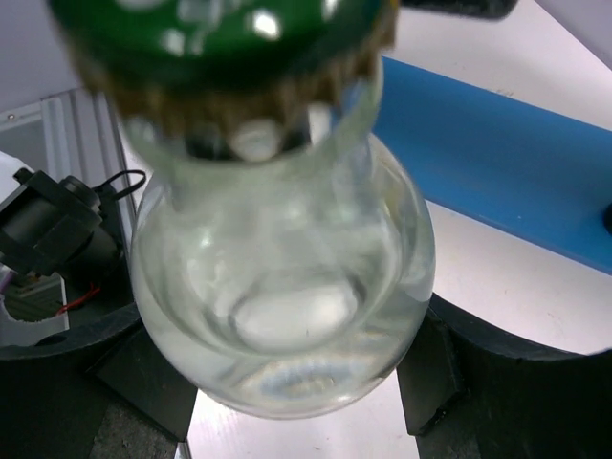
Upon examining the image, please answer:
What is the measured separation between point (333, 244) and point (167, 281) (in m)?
0.04

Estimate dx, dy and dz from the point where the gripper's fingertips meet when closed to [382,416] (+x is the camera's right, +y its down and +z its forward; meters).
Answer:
(0.070, 0.161, 0.206)

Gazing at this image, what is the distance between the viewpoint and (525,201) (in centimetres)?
44.6

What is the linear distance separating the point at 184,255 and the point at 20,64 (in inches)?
23.76

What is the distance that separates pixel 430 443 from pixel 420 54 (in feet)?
1.97

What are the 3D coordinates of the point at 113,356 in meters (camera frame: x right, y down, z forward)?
(-0.038, 0.025, 0.071)

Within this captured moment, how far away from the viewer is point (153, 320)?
0.08m

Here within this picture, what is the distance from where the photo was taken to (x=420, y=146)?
0.48 m

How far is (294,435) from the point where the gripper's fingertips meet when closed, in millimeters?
267

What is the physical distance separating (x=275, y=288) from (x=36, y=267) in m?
0.33

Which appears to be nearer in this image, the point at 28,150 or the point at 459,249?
the point at 459,249

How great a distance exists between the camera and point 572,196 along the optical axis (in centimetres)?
44.7

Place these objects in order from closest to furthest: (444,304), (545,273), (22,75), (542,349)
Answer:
(542,349) < (444,304) < (545,273) < (22,75)

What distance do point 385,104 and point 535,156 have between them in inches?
8.02

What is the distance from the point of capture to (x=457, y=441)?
0.243 ft

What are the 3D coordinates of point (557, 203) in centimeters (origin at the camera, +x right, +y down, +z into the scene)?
(29.0, -2.9, 44.3)

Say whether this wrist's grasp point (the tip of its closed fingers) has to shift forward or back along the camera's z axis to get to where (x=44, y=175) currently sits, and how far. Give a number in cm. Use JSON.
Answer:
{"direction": "forward", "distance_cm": 15.5}

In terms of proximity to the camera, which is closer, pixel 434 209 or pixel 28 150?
pixel 434 209

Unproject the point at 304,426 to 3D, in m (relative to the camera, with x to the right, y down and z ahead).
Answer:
(-0.009, 0.187, 0.353)

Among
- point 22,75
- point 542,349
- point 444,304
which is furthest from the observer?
point 22,75

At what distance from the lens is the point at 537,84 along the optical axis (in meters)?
0.54

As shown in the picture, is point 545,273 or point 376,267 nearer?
point 376,267

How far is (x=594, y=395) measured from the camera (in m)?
0.04

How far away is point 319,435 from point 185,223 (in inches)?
13.33

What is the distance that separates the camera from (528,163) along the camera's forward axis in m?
0.47

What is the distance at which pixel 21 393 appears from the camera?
0.169ft

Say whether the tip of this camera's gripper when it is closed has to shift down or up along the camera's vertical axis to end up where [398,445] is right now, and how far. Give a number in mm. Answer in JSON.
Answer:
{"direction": "down", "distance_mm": 182}
